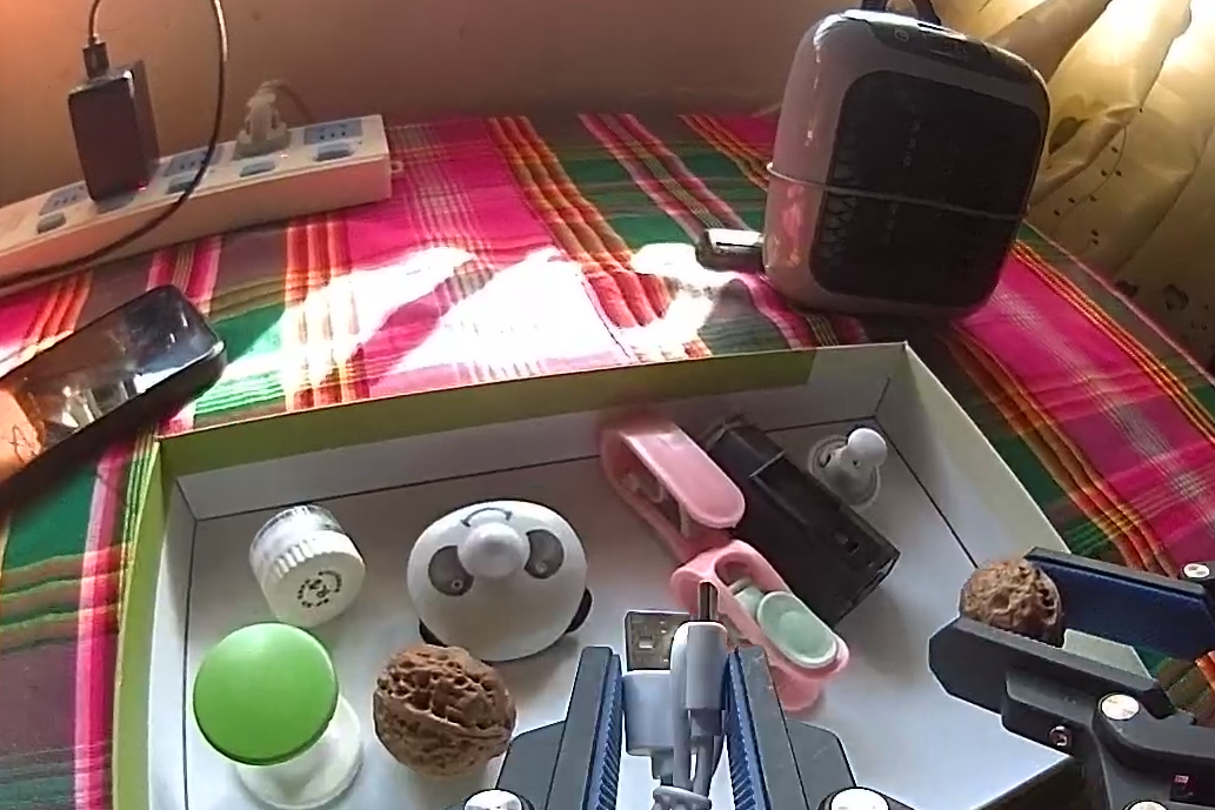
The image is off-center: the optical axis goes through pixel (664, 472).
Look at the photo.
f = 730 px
Measured from the camera, what are the coordinates of the black phone along x forward, y left, z up? Please use centimeters.

(19.0, 22.3, 2.3)

x, y, z in centimeters of the white power strip relative to the camera (x forward, y left, z up)?

(28.7, 23.1, 14.2)

Tell me the coordinates of the pink clip in the camera's frame of reference, where the axes are x forward, y left, z up, in centimeters.

(19.6, 0.0, 0.2)

Output the position of the black charger relative to the camera: x, y, z in centimeters, axes x forward, y left, z up.

(25.0, 28.1, 18.0)

What is the 3D position of the grey portable fan relative to the camera, given as x, y, z in centimeters with axes x forward, y left, z up?

(25.3, -9.2, 13.0)

Compute the position of the mint insert relative to the camera in centimeters. Axis convention: x forward, y left, z up.

(17.0, -3.1, -3.6)

